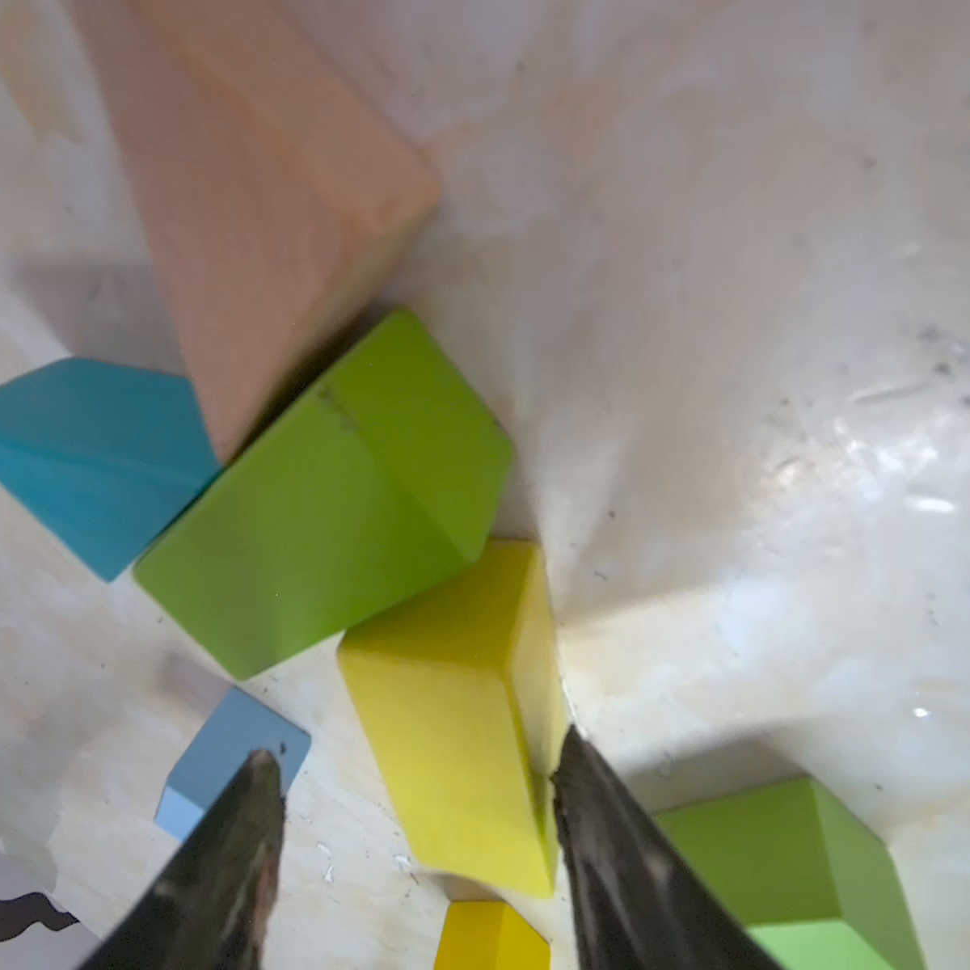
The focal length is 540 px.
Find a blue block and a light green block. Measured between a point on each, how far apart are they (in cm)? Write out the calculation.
Blue block: at (90, 439), depth ≈ 9.0 cm
Light green block: at (348, 513), depth ≈ 7.3 cm
Difference across the image ≈ 4.6 cm
Depth difference = 9.0 - 7.3 = 1.7 cm
Total distance = √(difference across the image² + depth difference²) = √(4.6² + 1.7²) = 4.9 cm
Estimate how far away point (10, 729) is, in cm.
26.1
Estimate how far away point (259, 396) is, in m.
0.070
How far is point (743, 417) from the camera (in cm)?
7.9
